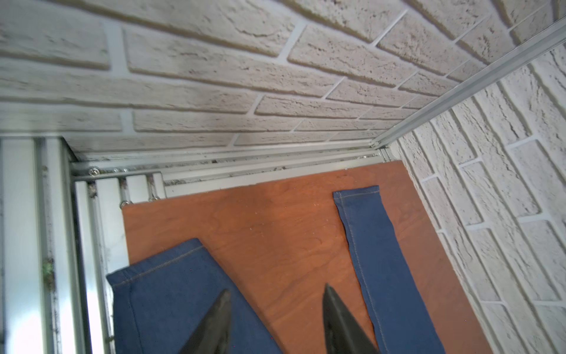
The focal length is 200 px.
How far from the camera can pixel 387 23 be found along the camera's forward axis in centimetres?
22.3

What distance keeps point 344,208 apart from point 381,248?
0.410ft

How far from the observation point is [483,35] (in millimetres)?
315

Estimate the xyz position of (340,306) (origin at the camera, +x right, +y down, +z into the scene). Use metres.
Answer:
(0.025, 0.045, 0.079)

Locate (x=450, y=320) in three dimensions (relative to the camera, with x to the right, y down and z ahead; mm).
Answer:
(409, 300, 467)

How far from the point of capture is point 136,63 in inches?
6.80

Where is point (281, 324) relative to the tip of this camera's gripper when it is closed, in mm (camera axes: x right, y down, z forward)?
(6, 129, 179)

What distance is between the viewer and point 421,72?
358 mm

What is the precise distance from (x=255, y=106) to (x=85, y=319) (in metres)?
0.296

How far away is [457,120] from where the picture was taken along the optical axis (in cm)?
51.5

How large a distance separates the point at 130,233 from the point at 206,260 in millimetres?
90

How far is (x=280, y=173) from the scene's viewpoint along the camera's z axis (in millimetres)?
393

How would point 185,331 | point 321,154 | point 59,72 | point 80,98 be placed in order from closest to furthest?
point 59,72 < point 80,98 < point 185,331 < point 321,154

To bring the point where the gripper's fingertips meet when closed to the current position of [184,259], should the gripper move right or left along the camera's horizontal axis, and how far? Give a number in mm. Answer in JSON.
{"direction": "left", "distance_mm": 113}

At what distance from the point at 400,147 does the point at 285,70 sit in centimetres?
54.6

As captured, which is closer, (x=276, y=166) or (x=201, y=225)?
(x=201, y=225)

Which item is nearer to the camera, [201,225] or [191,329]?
[191,329]

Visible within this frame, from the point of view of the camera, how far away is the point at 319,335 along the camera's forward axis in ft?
0.965

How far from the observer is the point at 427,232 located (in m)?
0.555

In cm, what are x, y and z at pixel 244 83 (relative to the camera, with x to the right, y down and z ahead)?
(-3.9, -11.2, 23.4)

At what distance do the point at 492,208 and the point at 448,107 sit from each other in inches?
10.03

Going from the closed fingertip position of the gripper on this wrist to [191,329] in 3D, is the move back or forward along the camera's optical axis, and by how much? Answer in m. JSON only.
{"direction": "forward", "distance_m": 0.128}

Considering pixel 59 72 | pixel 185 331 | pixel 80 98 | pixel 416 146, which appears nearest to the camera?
pixel 59 72

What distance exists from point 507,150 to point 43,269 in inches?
31.83

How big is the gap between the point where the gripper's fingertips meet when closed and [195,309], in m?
0.185

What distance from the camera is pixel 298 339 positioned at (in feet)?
0.907

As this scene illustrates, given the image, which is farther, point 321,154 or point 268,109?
point 321,154
